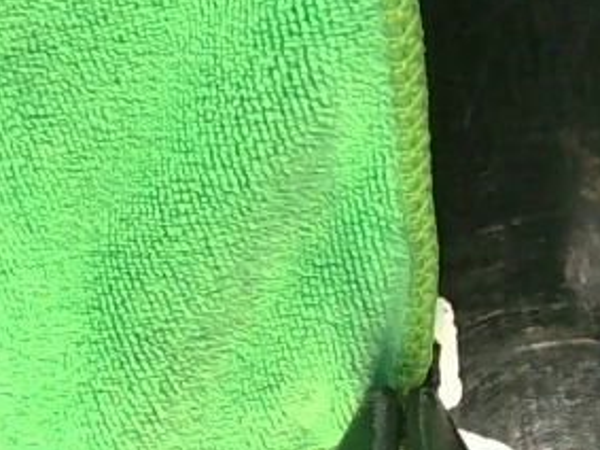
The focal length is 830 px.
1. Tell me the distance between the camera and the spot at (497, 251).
13.4 cm
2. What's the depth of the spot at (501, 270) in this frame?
13.5 cm
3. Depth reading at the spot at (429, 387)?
14.4 cm
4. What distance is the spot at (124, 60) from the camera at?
12.6 cm
